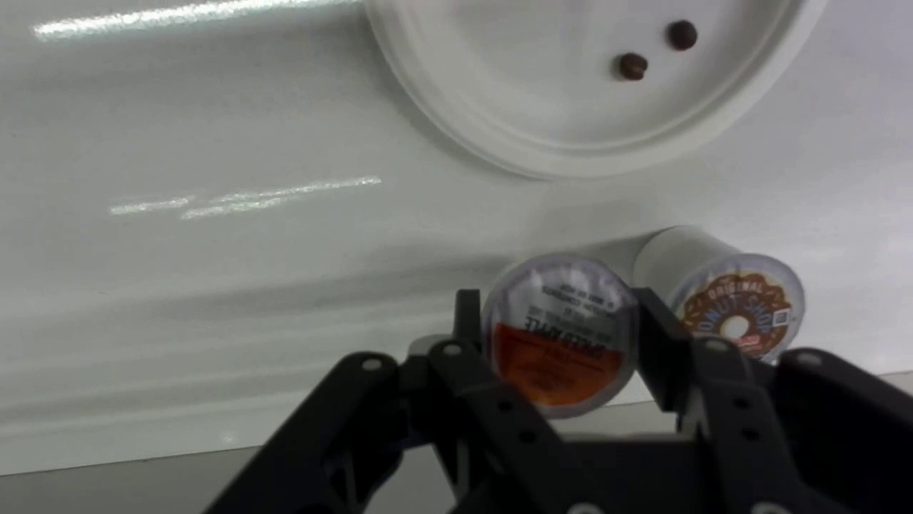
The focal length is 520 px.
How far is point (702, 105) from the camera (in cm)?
18.5
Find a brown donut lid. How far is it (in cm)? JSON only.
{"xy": [735, 306], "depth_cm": 17.2}
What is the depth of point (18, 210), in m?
0.20
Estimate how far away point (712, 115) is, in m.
0.18
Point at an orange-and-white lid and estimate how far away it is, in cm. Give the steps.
Position in the image: (563, 363)
Opposite edges: (502, 275), (625, 383)
Size in the image = √((625 - 502)² + (383 - 275)²) = 164 px
Physical size ≈ 5.1 cm
Depth = focal length · physical size / size in the image = 520 · 5.1 / 164 = 16.2 cm
